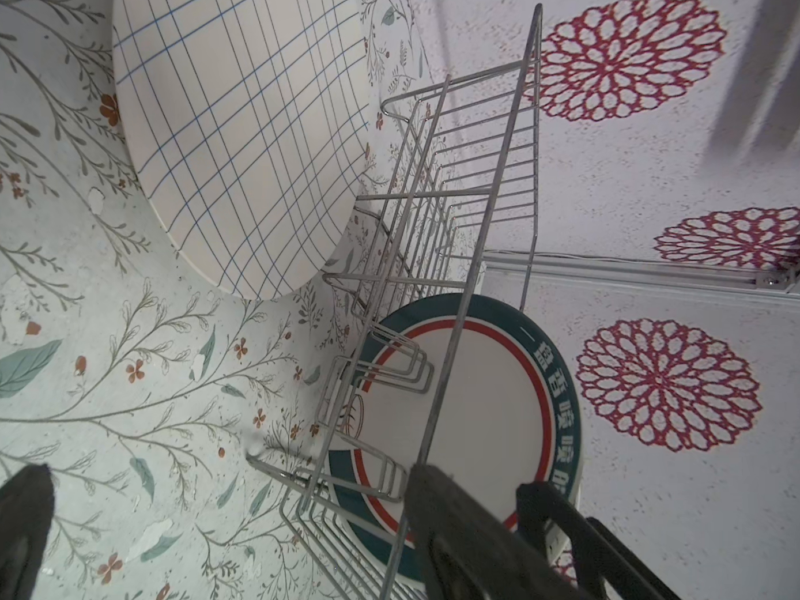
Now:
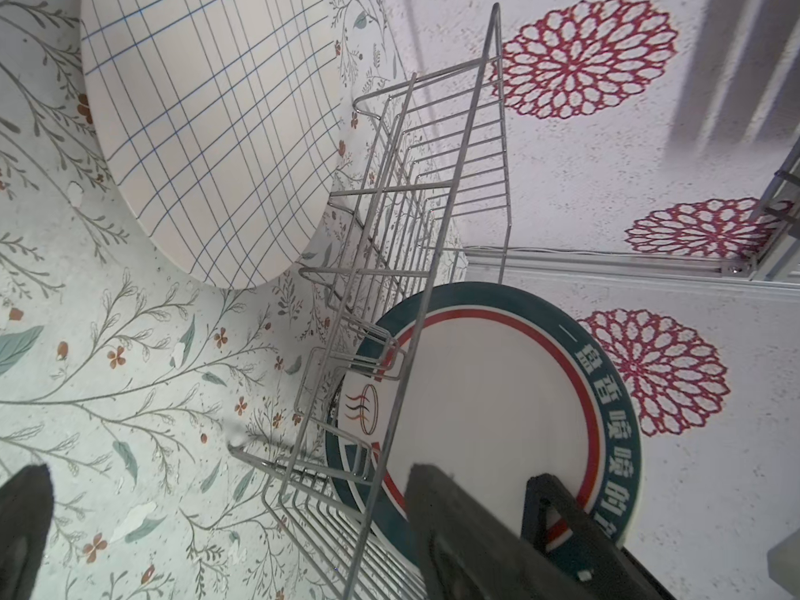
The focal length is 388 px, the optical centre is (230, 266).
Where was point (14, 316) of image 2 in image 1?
[31, 330]
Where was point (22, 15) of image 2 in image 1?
[43, 9]
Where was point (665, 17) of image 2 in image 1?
[714, 15]
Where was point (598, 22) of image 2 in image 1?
[640, 20]
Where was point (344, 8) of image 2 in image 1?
[373, 4]
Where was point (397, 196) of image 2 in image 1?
[422, 202]
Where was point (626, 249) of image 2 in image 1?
[655, 257]
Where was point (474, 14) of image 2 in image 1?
[506, 10]
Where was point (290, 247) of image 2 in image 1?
[316, 254]
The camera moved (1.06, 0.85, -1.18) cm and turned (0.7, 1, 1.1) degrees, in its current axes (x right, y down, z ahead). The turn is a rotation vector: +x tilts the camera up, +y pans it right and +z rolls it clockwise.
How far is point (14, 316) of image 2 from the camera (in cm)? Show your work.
Same point in image 1: (31, 330)
Lens distortion: small
Without the rotation = (31, 330) rotated by (-0.7, -1, -1.1) degrees = (23, 339)
Shift in y = 339 - 316 = 23 px
Pixels from centre = 339 - 266 = 73 px
Depth = (focal length * move down - pixels from centre * move ahead) / shift = (388 * 0.85 - 73 * (-1.18)) / 23 = (329.8 - (-86.14)) / 23 = 415.94 / 23 = 18.1 cm
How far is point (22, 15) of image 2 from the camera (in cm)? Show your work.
Same point in image 1: (43, 9)
Lens distortion: small, but non-square pixels can throw off triangulation
Depth ~ 17.3 cm
